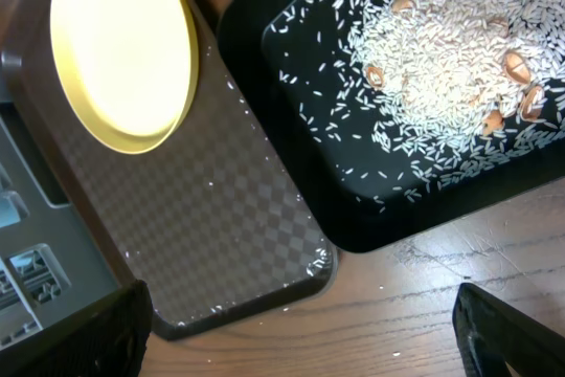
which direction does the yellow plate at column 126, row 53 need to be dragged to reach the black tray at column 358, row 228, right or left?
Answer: Right.
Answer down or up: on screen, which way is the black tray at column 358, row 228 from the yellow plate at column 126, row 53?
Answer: Down.
